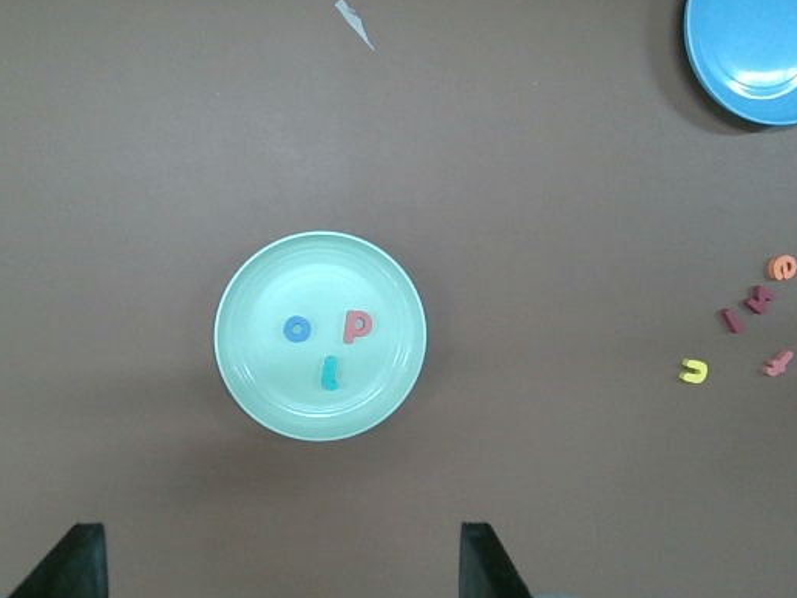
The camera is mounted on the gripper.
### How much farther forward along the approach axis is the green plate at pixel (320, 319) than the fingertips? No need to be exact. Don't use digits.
forty-two centimetres

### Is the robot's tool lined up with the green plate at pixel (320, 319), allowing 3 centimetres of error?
yes

